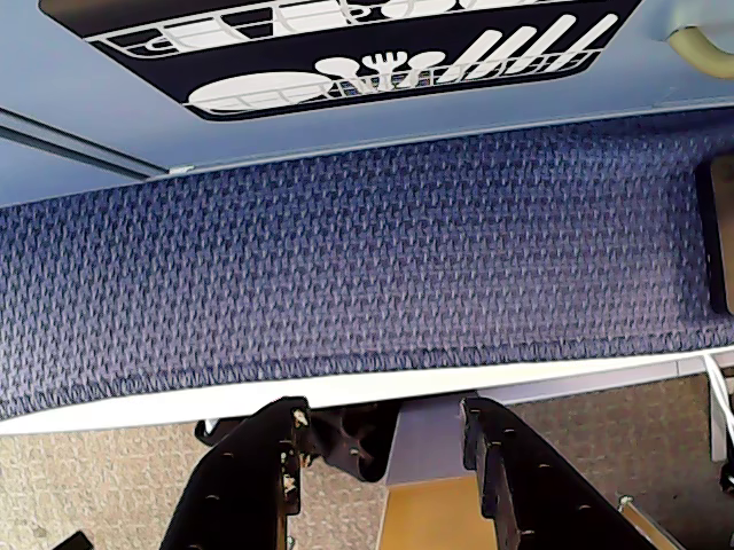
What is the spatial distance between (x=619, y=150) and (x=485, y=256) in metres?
0.070

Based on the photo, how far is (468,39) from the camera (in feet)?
0.674

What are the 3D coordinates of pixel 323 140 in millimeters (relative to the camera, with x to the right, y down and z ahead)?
(-27, -51, 294)

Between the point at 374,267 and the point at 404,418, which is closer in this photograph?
the point at 374,267

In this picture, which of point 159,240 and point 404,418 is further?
point 404,418

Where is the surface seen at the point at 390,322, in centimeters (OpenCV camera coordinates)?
(-0.1, 2.2, 31.1)

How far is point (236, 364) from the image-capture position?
31.7cm

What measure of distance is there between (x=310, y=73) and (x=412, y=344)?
13.0cm

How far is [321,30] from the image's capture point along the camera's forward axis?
19.0 cm

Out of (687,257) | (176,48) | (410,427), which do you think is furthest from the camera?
(410,427)

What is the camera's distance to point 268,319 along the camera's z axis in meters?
0.315

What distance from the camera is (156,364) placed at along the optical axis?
32.3 cm

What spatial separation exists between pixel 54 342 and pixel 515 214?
20.8 cm

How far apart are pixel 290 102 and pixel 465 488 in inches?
7.67

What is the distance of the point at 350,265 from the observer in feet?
1.022

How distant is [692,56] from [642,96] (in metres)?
0.062

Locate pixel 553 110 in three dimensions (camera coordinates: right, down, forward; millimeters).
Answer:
(61, -61, 284)

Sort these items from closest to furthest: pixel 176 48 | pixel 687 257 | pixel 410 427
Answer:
pixel 176 48 < pixel 687 257 < pixel 410 427

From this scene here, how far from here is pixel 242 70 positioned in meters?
0.211

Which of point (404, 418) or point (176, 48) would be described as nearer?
point (176, 48)

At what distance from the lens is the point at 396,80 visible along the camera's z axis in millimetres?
233

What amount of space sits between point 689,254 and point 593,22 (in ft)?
0.447

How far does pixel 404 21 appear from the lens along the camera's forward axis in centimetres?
18.9
